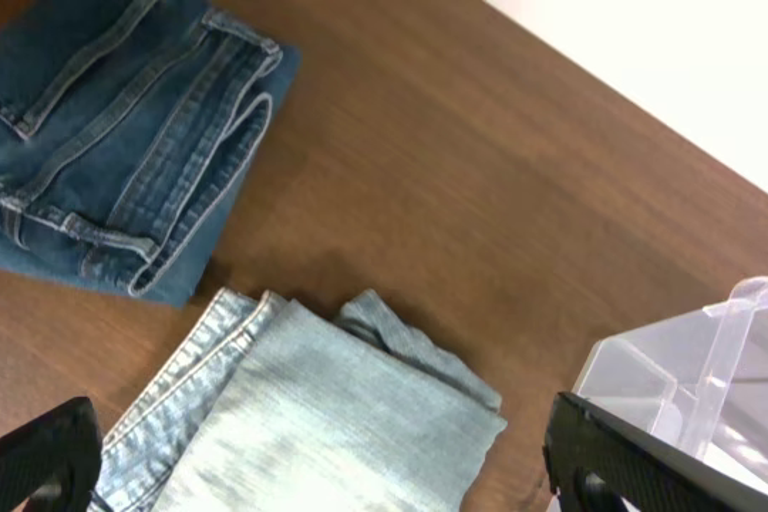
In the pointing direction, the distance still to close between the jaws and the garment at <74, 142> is 23.8 cm.
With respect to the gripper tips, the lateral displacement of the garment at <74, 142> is 16.8 cm left.
